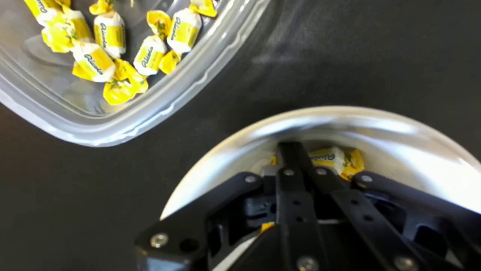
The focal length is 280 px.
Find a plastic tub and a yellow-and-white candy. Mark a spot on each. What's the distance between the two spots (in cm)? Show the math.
Plastic tub: pixel (54, 99), depth: about 15.2 cm
Yellow-and-white candy: pixel (186, 25), depth: about 16.7 cm
Difference in the image plane: about 8.4 cm
Depth difference = 16.7 - 15.2 = 1.5 cm
Total distance = sqrt(difference in the image plane^2 + depth difference^2) = sqrt(8.4^2 + 1.5^2) = 8.5 cm
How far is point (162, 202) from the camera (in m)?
0.212
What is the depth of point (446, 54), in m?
0.173
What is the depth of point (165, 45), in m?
0.178
